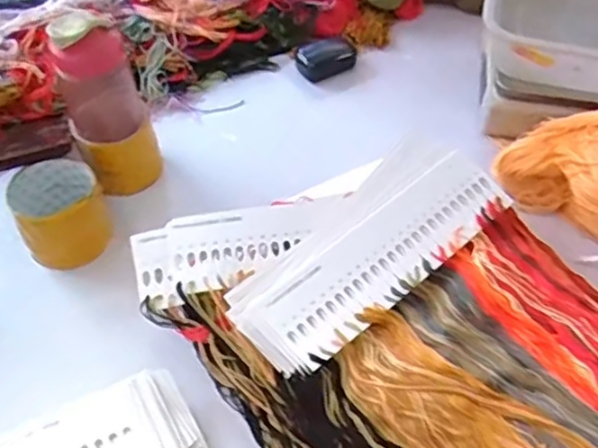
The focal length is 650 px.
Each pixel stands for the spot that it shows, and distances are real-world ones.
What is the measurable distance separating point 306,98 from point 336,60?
68 millimetres

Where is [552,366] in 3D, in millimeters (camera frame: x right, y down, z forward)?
(214, 121, 540)

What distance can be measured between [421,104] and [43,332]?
52.1 centimetres

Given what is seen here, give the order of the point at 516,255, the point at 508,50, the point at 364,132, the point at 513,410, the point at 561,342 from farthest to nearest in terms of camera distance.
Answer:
the point at 364,132, the point at 508,50, the point at 516,255, the point at 561,342, the point at 513,410

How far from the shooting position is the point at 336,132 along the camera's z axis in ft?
2.722

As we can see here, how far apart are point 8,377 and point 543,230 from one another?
56.1 cm

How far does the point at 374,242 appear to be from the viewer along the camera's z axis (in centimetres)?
60.0

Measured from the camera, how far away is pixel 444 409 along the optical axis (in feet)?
1.659

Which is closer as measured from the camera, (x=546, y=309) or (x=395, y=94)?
(x=546, y=309)

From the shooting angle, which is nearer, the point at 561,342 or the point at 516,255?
the point at 561,342

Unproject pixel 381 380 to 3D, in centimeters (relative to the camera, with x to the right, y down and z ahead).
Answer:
(6.7, 12.7, 52.3)

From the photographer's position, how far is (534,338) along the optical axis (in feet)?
1.828

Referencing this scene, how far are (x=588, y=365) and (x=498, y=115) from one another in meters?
0.342

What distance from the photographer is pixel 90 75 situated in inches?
24.72

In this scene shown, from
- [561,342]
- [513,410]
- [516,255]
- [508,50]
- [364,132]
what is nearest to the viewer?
[513,410]

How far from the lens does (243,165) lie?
2.594ft

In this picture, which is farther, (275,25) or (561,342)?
(275,25)

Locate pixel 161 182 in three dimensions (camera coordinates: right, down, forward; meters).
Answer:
(-0.155, -0.047, 0.745)

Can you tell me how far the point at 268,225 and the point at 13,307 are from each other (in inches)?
10.40

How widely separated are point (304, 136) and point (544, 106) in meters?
0.291

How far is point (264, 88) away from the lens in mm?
847

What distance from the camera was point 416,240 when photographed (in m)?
0.604

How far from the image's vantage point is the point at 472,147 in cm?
79.9
